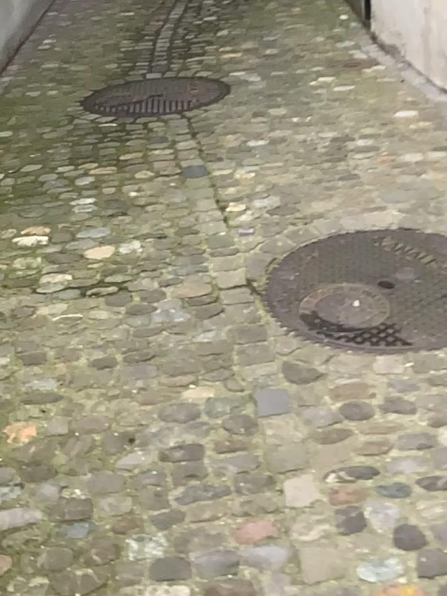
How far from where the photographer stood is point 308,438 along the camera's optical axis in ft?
8.21

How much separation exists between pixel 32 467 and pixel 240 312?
84 centimetres

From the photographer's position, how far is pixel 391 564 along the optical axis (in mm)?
2132

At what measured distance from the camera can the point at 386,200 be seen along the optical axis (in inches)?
144

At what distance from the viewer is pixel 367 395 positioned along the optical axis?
2639 mm

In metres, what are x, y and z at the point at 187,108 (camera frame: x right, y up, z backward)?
(-0.16, 0.87, -4.71)

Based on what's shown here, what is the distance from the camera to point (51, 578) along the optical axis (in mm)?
2165

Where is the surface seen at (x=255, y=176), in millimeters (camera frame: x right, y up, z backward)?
(123, 463, -3925)

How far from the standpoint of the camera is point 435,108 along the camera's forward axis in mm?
4456

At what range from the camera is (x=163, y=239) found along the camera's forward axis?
11.5ft

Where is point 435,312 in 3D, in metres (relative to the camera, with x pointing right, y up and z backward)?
(0.59, -0.04, -2.96)

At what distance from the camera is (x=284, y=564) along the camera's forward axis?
2158mm

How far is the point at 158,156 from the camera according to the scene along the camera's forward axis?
4.19 metres
